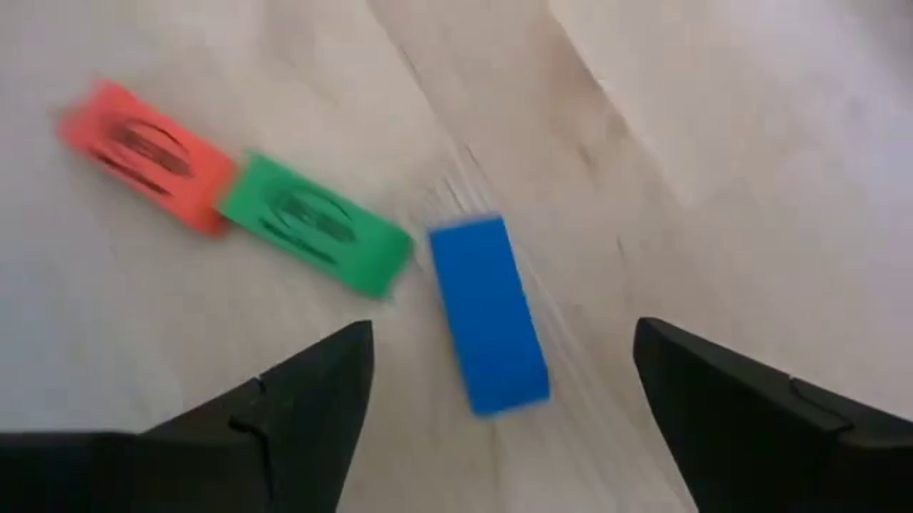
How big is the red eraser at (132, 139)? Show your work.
True span ≈ 4.5 cm
Edge pixels: (81, 105), (216, 196)
Span in pixels = √((216 - 81)² + (196 - 105)²) = 163 px
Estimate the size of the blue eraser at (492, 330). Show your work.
True span ≈ 4.9 cm
Edge pixels: (463, 224), (514, 406)
Span in pixels = √((514 - 463)² + (406 - 224)²) = 189 px
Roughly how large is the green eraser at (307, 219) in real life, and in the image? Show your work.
True span ≈ 4.9 cm
Edge pixels: (237, 180), (399, 270)
Span in pixels = √((399 - 237)² + (270 - 180)²) = 185 px
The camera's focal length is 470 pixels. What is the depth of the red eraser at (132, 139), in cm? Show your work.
Distance from the camera = focal length · true span / span in pixels = 470 · 4.5 / 163 = 13.0 cm
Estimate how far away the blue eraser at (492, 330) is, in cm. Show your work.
Distance from the camera = focal length · true span / span in pixels = 470 · 4.9 / 189 = 12.2 cm
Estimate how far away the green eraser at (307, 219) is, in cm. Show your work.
Distance from the camera = focal length · true span / span in pixels = 470 · 4.9 / 185 = 12.4 cm
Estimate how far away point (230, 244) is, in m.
0.124
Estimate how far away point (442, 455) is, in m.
0.118
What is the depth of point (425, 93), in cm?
13.5
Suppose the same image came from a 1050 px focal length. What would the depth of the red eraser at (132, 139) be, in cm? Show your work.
Distance from the camera = focal length · true span / span in pixels = 1050 · 4.5 / 163 = 29.0 cm
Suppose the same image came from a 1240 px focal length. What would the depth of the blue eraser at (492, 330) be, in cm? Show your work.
Distance from the camera = focal length · true span / span in pixels = 1240 · 4.9 / 189 = 32.1 cm
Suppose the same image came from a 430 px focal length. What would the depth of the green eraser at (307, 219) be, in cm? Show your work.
Distance from the camera = focal length · true span / span in pixels = 430 · 4.9 / 185 = 11.4 cm
